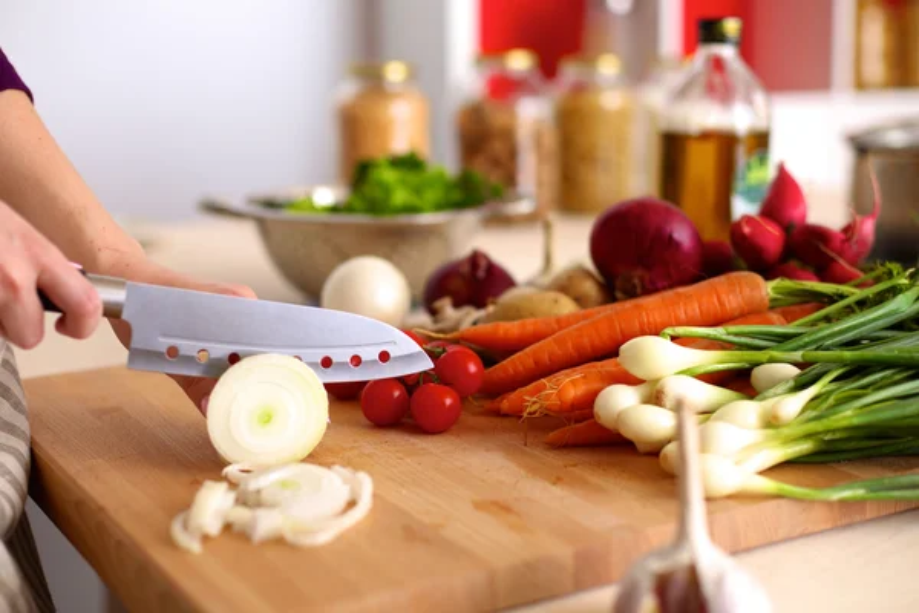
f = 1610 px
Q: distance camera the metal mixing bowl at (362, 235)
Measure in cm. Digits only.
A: 133.4
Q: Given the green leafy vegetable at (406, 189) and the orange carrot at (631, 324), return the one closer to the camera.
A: orange carrot
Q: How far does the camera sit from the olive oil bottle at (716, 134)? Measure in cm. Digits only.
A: 140.9
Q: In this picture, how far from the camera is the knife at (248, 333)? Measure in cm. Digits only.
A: 95.1
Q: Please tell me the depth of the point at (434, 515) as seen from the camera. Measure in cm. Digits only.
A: 88.7
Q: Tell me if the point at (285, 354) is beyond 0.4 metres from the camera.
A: yep
